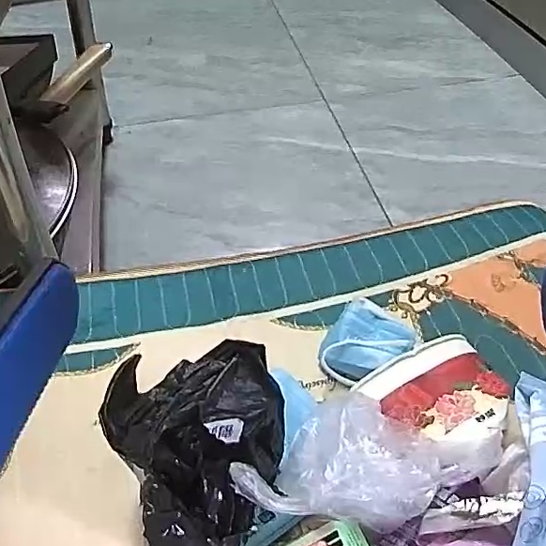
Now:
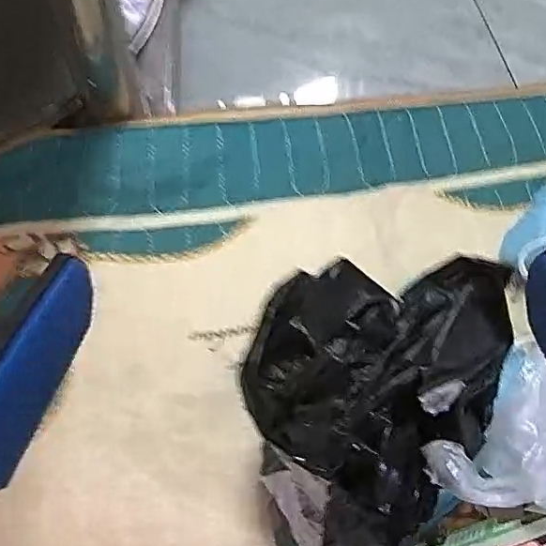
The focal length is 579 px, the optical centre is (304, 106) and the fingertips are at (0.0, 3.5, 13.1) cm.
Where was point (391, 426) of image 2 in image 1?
[203, 454]
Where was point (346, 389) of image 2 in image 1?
[153, 415]
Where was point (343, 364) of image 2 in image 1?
[154, 401]
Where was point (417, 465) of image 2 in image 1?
[229, 484]
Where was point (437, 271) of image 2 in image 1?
[214, 349]
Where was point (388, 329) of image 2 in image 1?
[182, 383]
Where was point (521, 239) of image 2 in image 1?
[326, 345]
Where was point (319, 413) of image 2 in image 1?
[138, 429]
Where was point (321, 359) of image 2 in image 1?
[142, 400]
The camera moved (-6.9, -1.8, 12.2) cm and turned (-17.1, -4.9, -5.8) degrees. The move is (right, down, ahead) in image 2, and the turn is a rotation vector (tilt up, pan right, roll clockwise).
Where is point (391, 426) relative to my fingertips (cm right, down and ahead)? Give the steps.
Same point in image 1: (203, 454)
Lens distortion: too large to triangulate
Depth ≈ 15.1 cm
Right of the camera ≈ 2.6 cm
Down from the camera ≈ 9.4 cm
From the fingertips = (right, down, depth) − fingertips = (2.6, 9.4, 15.1) − (0.0, 3.5, 13.1) = (2.6, 5.9, 2.0) cm
Between the fingers? no
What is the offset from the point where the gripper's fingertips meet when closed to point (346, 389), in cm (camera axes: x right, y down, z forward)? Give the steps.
Same point in image 1: (153, 415)
Lens distortion: too large to triangulate
Depth ≈ 14.7 cm
Right of the camera ≈ 1.2 cm
Down from the camera ≈ 7.9 cm
From the fingertips = (right, down, depth) − fingertips = (1.2, 7.9, 14.7) − (0.0, 3.5, 13.1) = (1.2, 4.4, 1.6) cm
Between the fingers? no
